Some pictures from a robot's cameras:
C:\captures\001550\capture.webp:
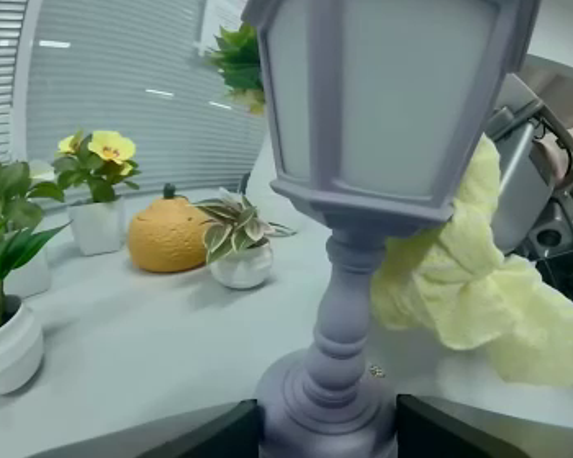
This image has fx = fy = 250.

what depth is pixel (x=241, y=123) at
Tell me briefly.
Approximately 108.5 cm.

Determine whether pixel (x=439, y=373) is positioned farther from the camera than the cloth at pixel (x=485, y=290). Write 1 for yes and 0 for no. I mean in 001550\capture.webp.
1

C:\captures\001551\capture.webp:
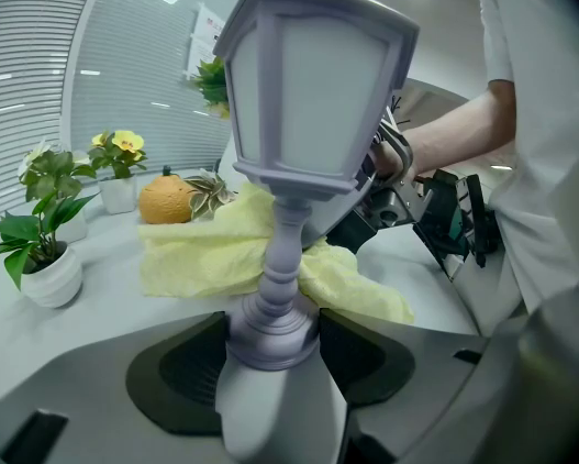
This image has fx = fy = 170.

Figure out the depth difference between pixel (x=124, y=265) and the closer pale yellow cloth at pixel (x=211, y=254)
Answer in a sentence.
It's 3.8 cm farther away.

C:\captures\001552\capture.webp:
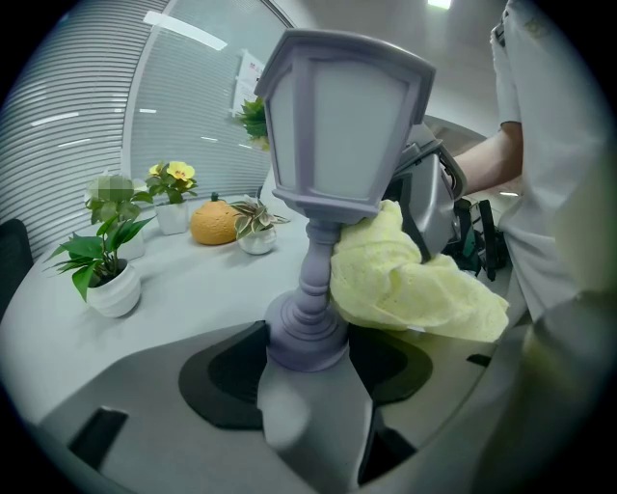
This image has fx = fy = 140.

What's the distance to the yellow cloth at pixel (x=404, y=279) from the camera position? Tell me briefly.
Close to 4.9 cm.

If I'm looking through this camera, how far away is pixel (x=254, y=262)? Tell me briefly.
Maybe 20.3 cm.

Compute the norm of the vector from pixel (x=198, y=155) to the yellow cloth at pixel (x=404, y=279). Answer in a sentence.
The distance is about 92.8 cm.

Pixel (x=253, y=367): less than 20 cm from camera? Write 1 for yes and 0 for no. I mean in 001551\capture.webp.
1

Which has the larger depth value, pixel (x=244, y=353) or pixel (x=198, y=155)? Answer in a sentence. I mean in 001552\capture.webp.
Pixel (x=198, y=155) is deeper.

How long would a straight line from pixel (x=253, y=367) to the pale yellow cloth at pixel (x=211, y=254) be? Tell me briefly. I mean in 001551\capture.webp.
Close to 7.7 cm.

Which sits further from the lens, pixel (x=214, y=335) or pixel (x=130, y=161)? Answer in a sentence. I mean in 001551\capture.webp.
It's pixel (x=130, y=161).

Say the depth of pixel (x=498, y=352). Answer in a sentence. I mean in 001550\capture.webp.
Its depth is about 7.1 cm.

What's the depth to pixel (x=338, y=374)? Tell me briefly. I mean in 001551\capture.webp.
7.0 cm or so.

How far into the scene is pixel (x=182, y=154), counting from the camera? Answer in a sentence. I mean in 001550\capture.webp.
I'd say 88.4 cm.

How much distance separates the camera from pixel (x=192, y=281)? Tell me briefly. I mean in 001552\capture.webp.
Somewhere near 14.7 cm.

